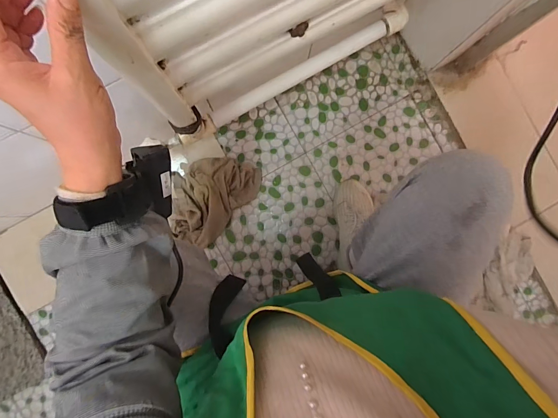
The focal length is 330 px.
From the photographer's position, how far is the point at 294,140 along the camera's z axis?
0.82 metres

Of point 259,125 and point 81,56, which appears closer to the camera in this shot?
point 81,56

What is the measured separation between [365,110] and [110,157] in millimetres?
687

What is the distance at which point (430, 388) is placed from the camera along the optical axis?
205 millimetres

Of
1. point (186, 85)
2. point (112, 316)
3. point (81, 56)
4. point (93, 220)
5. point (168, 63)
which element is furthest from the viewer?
point (186, 85)

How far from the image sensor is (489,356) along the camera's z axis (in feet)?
0.69

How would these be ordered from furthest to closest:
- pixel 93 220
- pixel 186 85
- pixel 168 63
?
1. pixel 186 85
2. pixel 168 63
3. pixel 93 220

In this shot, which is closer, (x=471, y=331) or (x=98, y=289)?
(x=471, y=331)

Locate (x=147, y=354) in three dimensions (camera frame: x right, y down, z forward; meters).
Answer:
(-0.119, 0.132, 0.303)

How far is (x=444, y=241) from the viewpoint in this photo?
1.373ft

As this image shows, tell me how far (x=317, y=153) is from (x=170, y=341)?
1.930 ft

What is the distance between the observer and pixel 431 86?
0.82 metres

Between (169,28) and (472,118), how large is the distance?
2.446 feet

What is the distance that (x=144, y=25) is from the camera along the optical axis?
0.32m

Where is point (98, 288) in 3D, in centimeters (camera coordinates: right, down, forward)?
(-15.1, 6.7, 28.0)

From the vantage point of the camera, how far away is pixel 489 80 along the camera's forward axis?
79.0 cm

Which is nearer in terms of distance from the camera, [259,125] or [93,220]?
[93,220]

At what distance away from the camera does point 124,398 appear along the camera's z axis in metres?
0.26

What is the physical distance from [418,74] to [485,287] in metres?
0.54

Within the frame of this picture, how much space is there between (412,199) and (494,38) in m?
0.51

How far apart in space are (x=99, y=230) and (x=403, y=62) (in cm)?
80.9

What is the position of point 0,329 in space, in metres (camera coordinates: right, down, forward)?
(-0.651, 0.281, 0.783)

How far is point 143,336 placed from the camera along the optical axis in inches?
12.14
